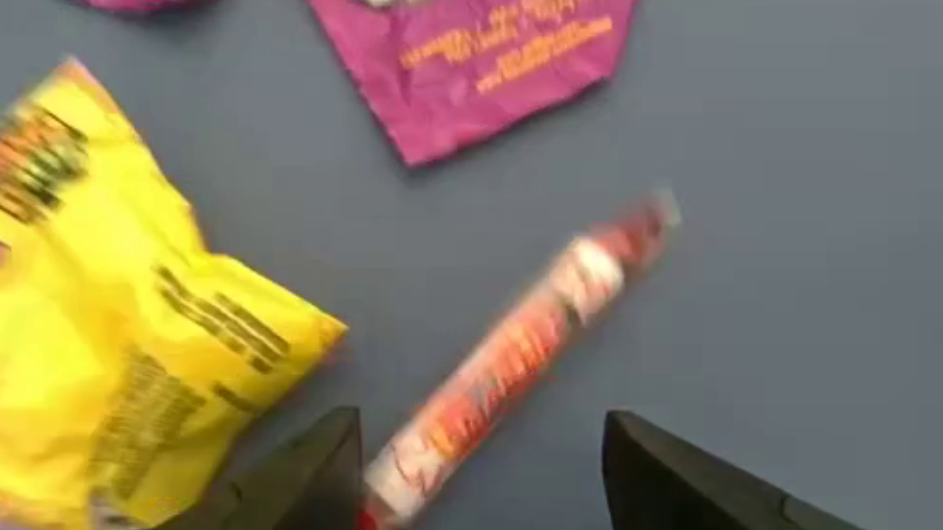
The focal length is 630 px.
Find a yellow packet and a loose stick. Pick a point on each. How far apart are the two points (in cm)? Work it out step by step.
Yellow packet: at (62, 340), depth ≈ 10.4 cm
Loose stick: at (513, 360), depth ≈ 11.7 cm
Gap in the image plane ≈ 7.7 cm
Depth gap = 11.7 - 10.4 = 1.3 cm
Straight-line distance = sqrt(gap in the image plane^2 + depth gap^2) = sqrt(7.7^2 + 1.3^2) = 7.8 cm
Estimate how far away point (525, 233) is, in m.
0.130
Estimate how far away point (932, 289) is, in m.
0.136
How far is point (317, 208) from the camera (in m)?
0.128
